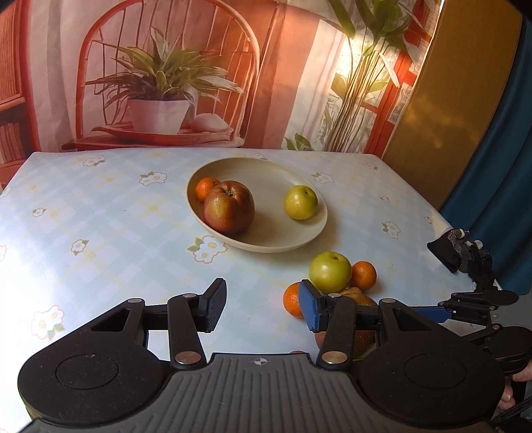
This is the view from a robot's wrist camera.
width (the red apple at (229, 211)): 0.060 meters
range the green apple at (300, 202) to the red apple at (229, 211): 0.104 meters
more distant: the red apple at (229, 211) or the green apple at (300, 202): the green apple
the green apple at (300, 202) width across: 0.047 meters
